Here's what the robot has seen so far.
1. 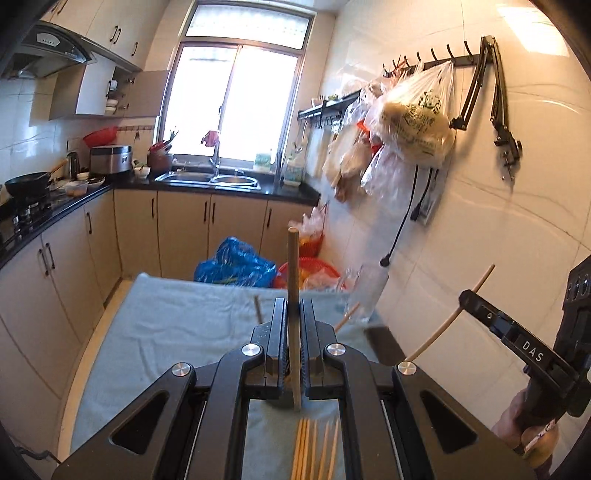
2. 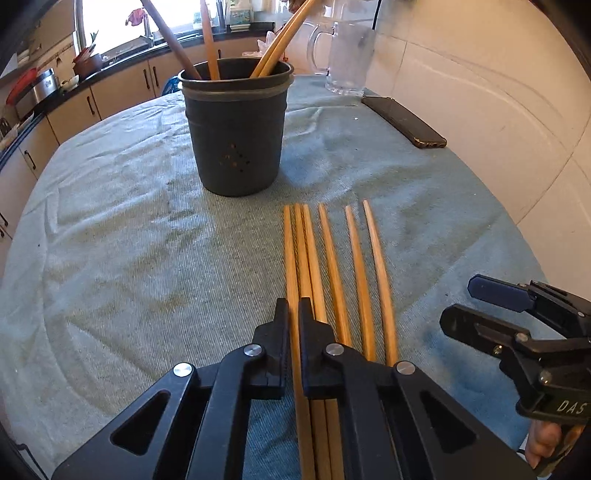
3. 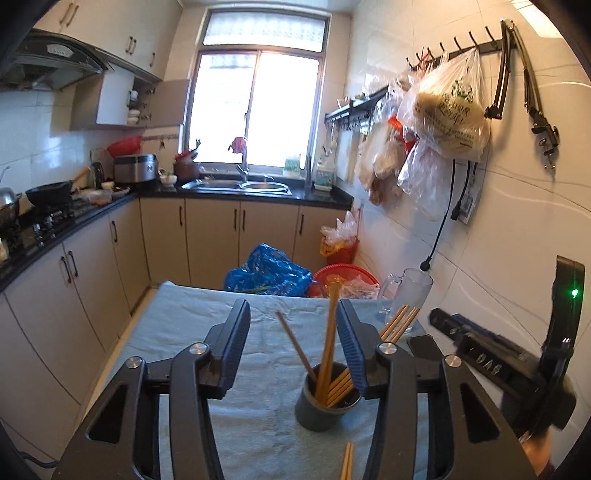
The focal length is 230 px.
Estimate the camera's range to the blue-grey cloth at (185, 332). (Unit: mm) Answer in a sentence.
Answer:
The estimated depth of the blue-grey cloth at (185, 332) from the camera is 413 mm.
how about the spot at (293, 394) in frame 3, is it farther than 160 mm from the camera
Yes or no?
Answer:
Yes.
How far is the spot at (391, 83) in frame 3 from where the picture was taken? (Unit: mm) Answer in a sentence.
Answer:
The image puts the spot at (391, 83) in frame 3 at a depth of 640 mm.
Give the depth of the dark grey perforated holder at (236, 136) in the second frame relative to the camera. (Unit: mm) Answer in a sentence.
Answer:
The dark grey perforated holder at (236, 136) in the second frame has a depth from the camera of 135 mm.
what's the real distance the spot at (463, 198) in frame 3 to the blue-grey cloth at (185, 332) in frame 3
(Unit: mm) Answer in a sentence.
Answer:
The blue-grey cloth at (185, 332) in frame 3 lies at a distance from the spot at (463, 198) in frame 3 of about 803 mm.
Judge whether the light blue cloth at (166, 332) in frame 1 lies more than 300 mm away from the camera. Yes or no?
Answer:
Yes.
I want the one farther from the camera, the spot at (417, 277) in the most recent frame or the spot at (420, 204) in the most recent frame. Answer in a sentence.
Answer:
In terms of distance to the camera, between the spot at (417, 277) in the most recent frame and the spot at (420, 204) in the most recent frame the larger belongs to the spot at (420, 204) in the most recent frame.
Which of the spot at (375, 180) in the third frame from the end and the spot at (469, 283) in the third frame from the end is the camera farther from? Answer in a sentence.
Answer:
Of the pair the spot at (375, 180) in the third frame from the end and the spot at (469, 283) in the third frame from the end, the one farther out is the spot at (375, 180) in the third frame from the end.
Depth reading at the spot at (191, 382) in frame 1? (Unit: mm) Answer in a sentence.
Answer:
The z-distance from the camera to the spot at (191, 382) in frame 1 is 59 mm.
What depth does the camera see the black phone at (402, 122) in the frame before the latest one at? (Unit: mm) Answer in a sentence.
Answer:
From where the picture was taken, the black phone at (402, 122) in the frame before the latest one is about 292 mm away.
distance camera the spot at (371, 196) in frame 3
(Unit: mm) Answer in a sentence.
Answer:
Relative to the camera, the spot at (371, 196) in frame 3 sits at a depth of 1029 mm.
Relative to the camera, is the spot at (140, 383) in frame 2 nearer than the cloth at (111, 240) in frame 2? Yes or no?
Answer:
Yes.
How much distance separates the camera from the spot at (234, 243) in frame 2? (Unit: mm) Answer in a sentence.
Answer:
The depth of the spot at (234, 243) in frame 2 is 158 mm.
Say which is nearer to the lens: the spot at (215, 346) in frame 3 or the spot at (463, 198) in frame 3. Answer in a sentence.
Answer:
Of the spot at (463, 198) in frame 3 and the spot at (215, 346) in frame 3, the one nearer the lens is the spot at (215, 346) in frame 3.
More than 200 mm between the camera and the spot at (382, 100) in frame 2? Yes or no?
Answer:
Yes.
